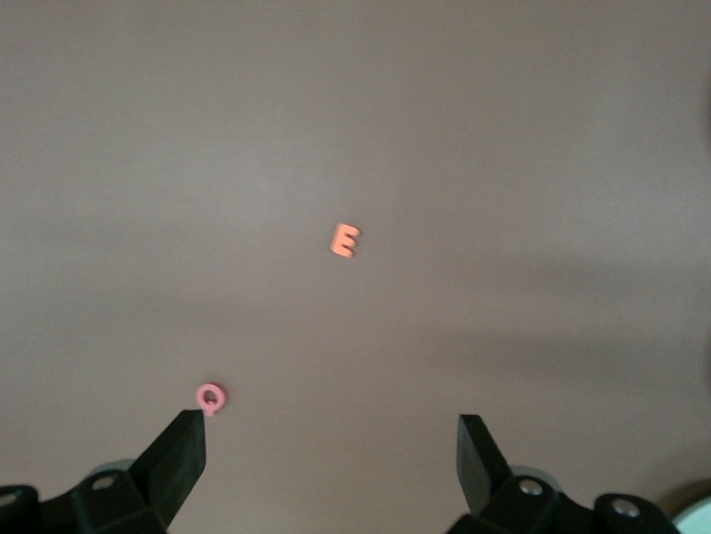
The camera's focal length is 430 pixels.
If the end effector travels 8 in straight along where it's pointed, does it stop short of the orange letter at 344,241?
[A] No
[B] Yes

[B] Yes

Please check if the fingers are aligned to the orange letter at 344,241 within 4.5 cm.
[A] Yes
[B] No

[B] No

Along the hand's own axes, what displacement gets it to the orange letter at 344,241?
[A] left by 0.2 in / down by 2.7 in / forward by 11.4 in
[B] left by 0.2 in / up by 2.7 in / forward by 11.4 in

[B] left by 0.2 in / up by 2.7 in / forward by 11.4 in

